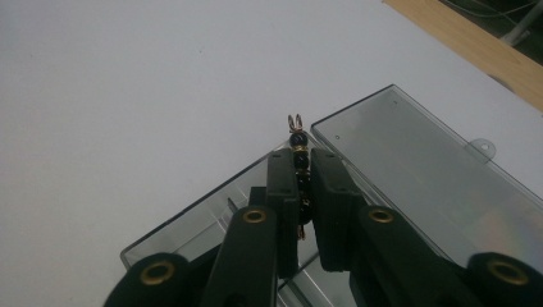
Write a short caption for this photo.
Gripper holding a beaded piece over a clear case

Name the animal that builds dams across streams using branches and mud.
Beaver

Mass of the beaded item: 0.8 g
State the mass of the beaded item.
0.8 g

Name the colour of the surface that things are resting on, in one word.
White

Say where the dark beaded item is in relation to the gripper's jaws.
Between the jaws

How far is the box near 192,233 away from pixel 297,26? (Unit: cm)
about 24 cm

